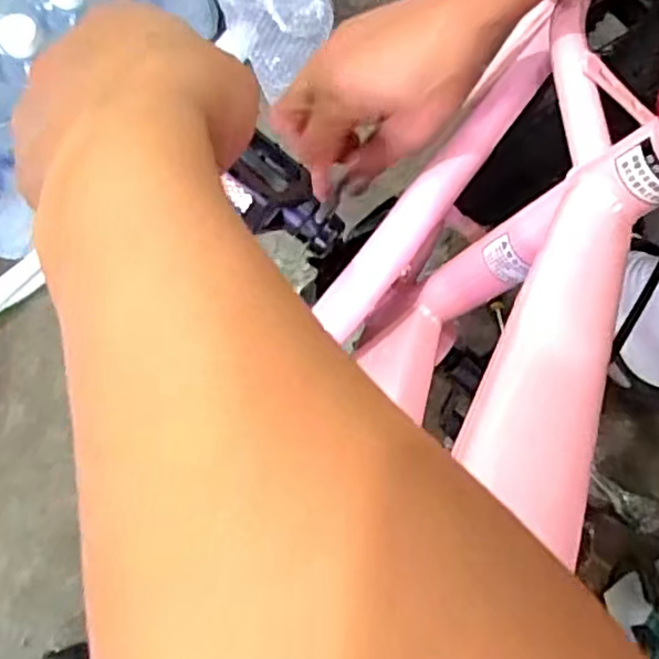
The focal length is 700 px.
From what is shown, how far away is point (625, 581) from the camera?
25.80 inches

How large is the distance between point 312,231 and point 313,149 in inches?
3.44

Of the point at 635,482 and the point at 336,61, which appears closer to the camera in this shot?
the point at 336,61

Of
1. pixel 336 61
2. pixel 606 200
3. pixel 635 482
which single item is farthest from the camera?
pixel 635 482

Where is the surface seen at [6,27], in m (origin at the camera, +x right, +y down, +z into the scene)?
(-0.273, -0.257, 0.587)

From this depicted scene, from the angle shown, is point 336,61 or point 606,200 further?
point 336,61

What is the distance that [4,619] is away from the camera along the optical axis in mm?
701

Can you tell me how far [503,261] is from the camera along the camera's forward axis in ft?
1.161

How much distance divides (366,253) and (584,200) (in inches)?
5.41

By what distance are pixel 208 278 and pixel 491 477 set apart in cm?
11.7

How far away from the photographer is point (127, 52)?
20.9cm

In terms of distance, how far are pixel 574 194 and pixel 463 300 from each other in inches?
4.78

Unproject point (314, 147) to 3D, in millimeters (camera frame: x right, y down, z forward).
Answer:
(-8, -107, 402)

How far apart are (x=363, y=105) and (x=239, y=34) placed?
18.35 inches

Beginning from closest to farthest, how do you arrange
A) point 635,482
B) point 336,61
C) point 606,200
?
point 606,200
point 336,61
point 635,482

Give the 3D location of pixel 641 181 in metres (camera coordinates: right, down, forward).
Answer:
(0.125, -0.059, 0.269)

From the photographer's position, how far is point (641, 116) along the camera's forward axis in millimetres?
340

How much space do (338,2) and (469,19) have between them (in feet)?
1.854

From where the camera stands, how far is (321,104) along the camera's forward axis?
37.6 cm

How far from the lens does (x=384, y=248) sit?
39.3 centimetres

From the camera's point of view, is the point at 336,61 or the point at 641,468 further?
the point at 641,468

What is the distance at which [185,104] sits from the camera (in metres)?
0.189

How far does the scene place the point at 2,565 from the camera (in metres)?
0.716
